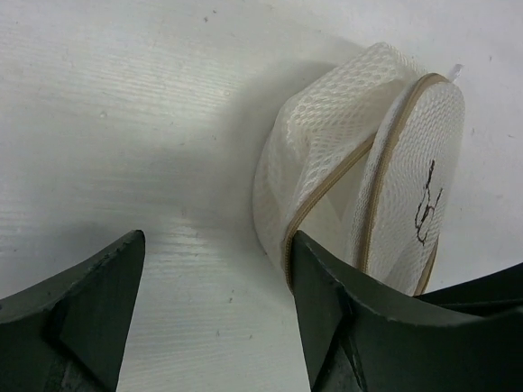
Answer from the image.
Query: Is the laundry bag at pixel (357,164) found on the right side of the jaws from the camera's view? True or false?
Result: True.
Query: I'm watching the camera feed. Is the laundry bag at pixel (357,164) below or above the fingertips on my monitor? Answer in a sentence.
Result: The laundry bag at pixel (357,164) appears above the fingertips in the picture.
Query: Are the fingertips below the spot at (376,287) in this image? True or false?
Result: False.
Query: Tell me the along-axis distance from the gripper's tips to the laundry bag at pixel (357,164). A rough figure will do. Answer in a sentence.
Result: In the pointing direction, the distance still to close between the jaws and the laundry bag at pixel (357,164) is 0.03 m.
